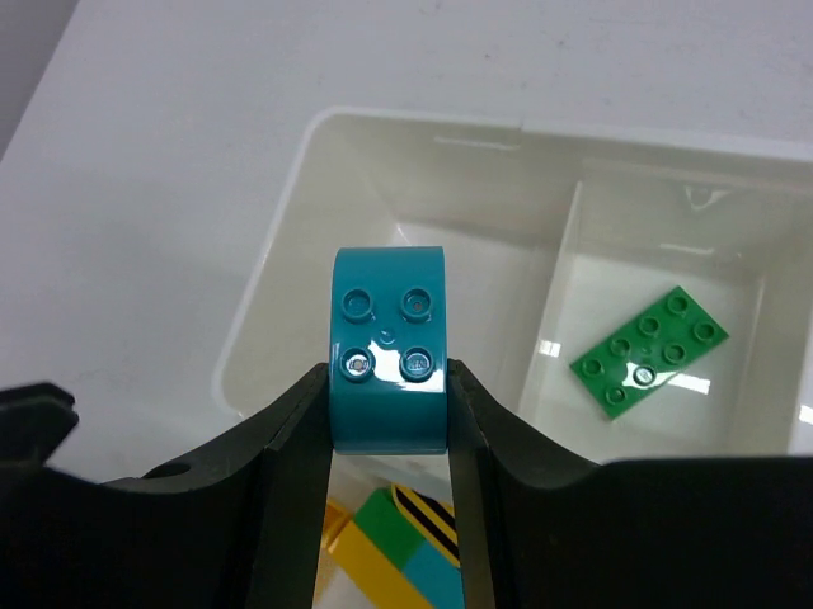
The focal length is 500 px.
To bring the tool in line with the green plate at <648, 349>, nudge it right.
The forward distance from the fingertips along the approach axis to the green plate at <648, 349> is 51 millimeters.
